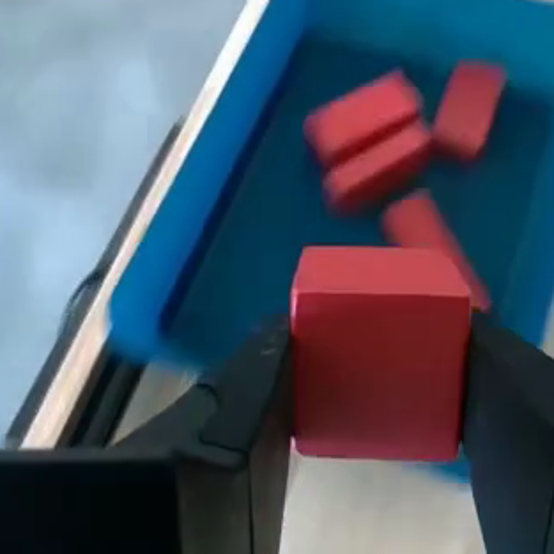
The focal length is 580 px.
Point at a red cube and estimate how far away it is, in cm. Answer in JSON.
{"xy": [374, 110], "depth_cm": 32.4}
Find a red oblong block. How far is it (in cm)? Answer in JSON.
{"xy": [377, 298], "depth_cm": 9.2}
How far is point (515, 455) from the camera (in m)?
0.073
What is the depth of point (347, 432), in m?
0.097
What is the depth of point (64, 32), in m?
1.506
